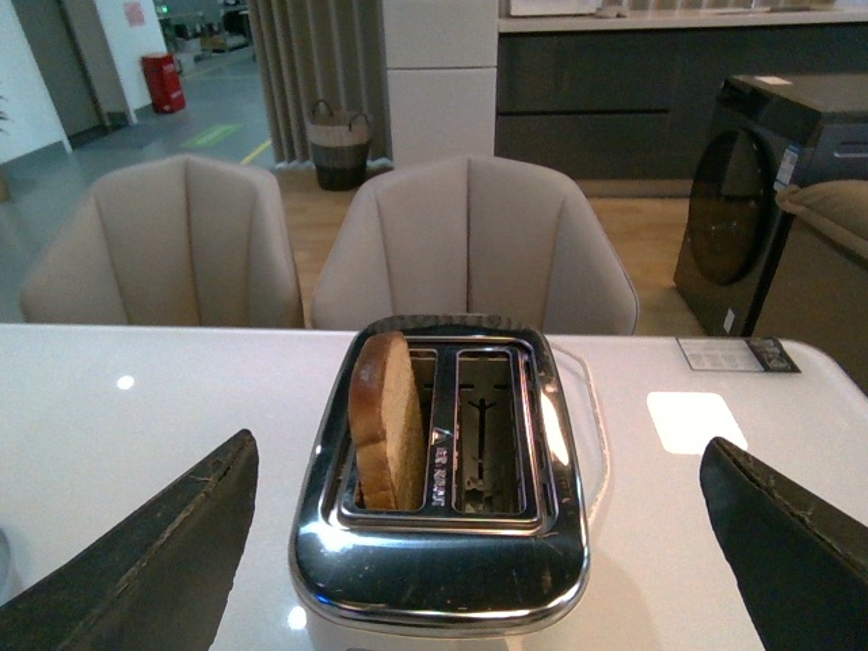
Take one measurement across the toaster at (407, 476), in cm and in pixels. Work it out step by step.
Actual size ≈ 15.4 cm
Edge pixels: (305, 476), (579, 476)
Apparent size = 579 − 305 = 274 px
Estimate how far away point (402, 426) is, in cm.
32.7
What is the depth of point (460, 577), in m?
0.251
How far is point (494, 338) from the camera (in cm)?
40.9
